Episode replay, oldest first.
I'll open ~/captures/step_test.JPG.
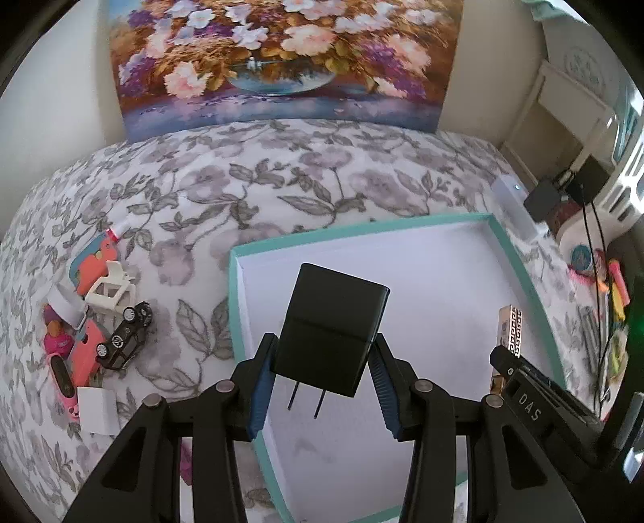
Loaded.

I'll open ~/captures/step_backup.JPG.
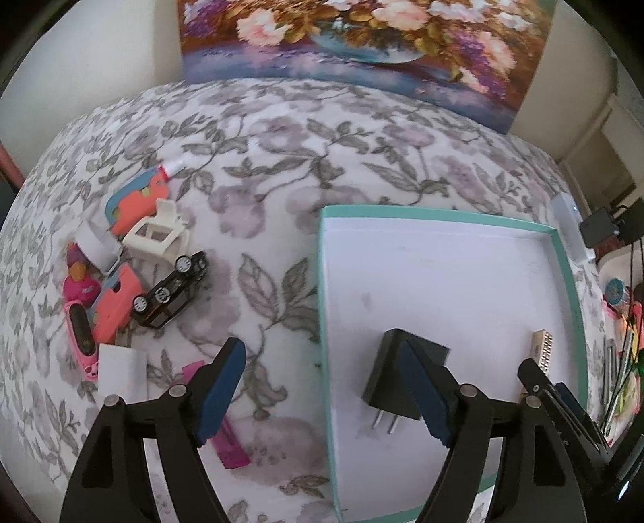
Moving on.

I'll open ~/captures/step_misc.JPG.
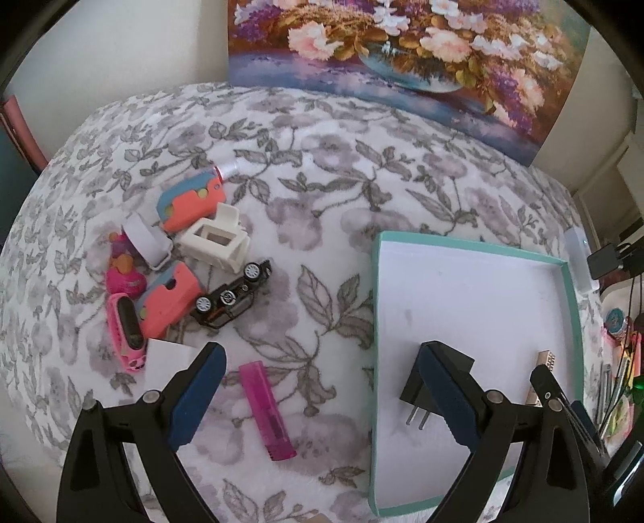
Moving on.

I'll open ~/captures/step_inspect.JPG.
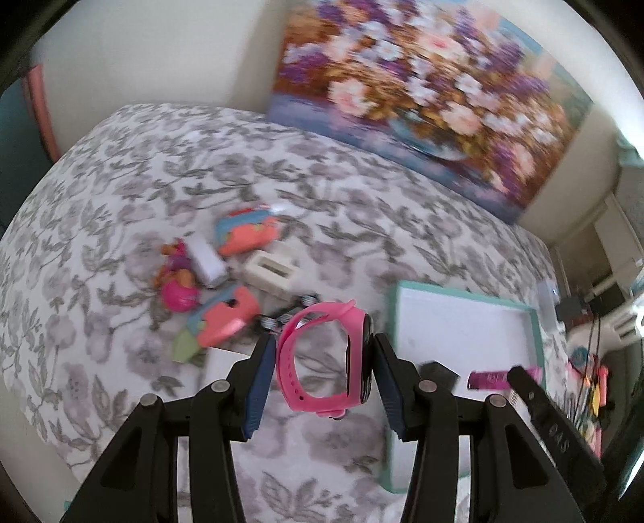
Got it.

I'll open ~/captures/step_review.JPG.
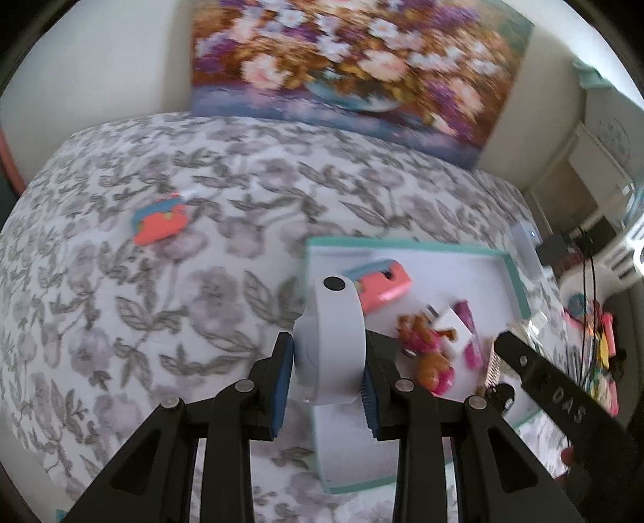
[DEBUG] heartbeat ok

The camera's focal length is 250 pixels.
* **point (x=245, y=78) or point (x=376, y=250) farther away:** point (x=245, y=78)
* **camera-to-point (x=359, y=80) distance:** 31.4cm
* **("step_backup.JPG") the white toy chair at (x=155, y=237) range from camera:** 16.8cm
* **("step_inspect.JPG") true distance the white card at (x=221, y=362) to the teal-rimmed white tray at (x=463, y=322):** 29.1cm
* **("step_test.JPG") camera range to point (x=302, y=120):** 34.4cm
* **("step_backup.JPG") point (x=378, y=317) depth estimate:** 17.2cm
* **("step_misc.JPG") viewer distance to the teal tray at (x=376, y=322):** 16.6cm
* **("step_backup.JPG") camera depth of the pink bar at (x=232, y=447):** 12.8cm
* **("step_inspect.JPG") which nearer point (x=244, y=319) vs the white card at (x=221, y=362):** the white card at (x=221, y=362)
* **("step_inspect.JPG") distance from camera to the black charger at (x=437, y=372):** 21.8cm
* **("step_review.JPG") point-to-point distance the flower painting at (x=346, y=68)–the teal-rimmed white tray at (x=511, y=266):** 40.0cm
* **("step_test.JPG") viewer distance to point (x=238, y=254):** 19.2cm
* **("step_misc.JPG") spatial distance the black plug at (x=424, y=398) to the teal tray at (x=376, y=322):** 6.7cm
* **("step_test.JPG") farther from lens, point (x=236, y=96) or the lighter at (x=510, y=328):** point (x=236, y=96)
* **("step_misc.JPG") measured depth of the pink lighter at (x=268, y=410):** 15.8cm
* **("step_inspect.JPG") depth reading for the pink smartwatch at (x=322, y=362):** 23.6cm
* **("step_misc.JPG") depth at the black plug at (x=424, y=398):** 14.8cm
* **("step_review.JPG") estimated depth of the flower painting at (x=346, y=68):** 29.9cm
